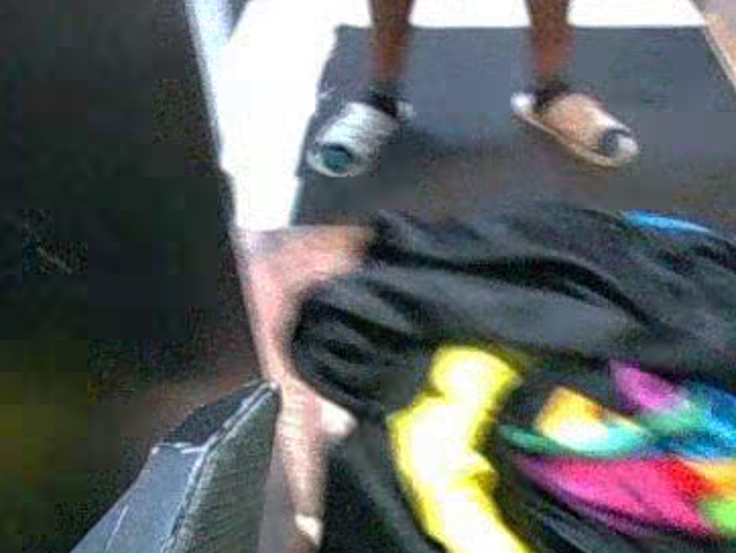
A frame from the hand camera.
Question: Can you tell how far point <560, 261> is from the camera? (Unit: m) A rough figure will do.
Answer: About 0.40 m.

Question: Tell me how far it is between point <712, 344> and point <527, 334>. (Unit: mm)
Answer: About 90 mm.

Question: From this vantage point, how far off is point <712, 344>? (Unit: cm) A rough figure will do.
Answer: About 38 cm.

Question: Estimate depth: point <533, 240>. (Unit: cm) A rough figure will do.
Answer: About 43 cm.

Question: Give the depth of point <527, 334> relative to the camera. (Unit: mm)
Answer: About 373 mm.

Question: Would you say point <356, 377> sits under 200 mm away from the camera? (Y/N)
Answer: N.

